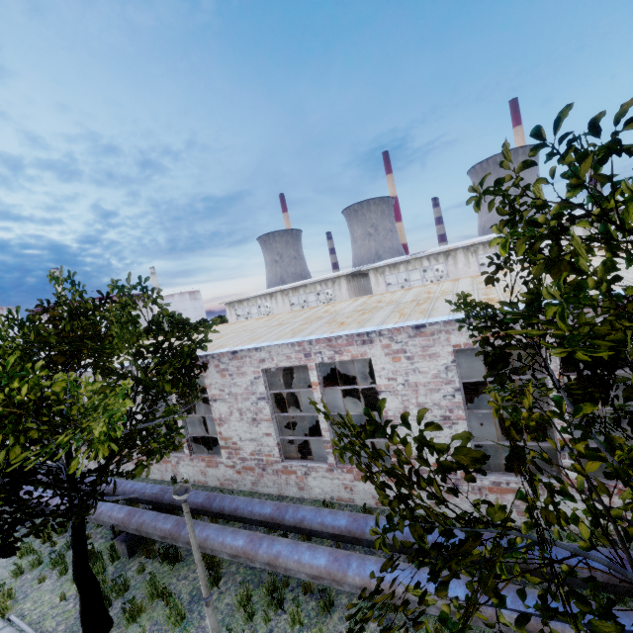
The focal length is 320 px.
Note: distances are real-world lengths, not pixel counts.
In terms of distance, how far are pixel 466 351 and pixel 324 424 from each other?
12787 mm

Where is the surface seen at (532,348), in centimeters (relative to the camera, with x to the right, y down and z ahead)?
(328, 49, 480)

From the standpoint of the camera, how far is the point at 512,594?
461cm

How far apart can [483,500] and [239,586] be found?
661 centimetres

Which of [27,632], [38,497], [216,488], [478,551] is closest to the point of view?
[478,551]

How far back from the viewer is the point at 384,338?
8141 millimetres

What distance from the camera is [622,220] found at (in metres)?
2.15

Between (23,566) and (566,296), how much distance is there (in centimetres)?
1500

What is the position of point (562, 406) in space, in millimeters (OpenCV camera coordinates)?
(1973, 719, 2541)

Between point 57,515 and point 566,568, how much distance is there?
5971 millimetres

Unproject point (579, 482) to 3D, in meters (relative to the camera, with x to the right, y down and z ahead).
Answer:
(2.67, 1.68, 3.22)

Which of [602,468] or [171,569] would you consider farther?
[171,569]

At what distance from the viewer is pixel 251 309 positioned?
43.9m

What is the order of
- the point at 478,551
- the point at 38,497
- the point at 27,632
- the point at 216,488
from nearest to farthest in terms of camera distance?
the point at 478,551 < the point at 38,497 < the point at 27,632 < the point at 216,488

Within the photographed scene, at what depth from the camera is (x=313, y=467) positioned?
972cm

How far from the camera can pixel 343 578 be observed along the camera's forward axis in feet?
18.5

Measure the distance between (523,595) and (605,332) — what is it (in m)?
1.93

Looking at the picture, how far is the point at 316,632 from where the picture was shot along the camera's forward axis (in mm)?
5738

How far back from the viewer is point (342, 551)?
604cm

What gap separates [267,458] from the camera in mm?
10492

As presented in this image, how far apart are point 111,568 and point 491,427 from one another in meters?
12.8

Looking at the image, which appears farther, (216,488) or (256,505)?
(216,488)
